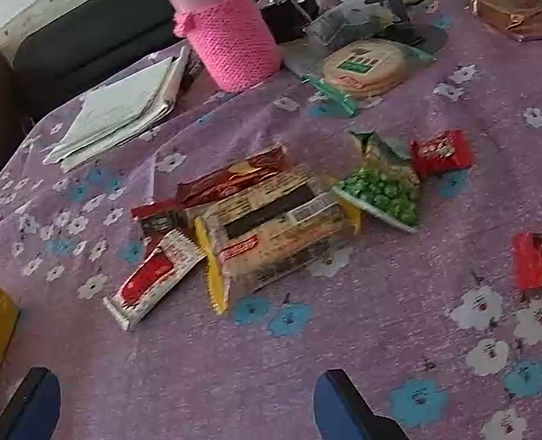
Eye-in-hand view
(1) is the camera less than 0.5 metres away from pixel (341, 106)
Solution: Yes
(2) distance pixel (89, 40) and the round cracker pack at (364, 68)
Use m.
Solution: 1.410
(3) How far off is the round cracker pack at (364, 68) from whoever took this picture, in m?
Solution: 0.351
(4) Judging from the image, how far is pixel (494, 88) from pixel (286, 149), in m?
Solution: 0.173
